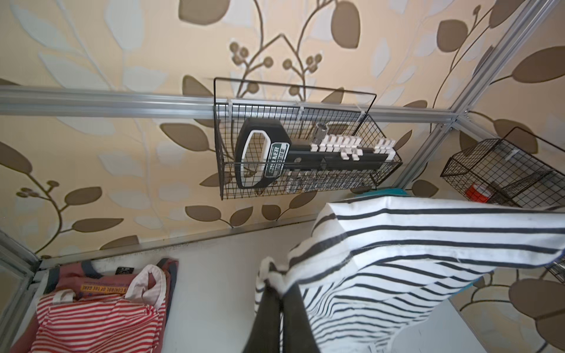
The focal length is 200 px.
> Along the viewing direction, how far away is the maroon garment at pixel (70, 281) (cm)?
Approx. 46 cm.
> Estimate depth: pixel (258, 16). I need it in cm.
Approx. 33 cm.
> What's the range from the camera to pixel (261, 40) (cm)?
Approx. 36 cm.
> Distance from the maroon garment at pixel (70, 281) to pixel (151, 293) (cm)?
Approx. 20 cm.
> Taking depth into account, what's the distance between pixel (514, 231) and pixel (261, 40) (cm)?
Approx. 41 cm.
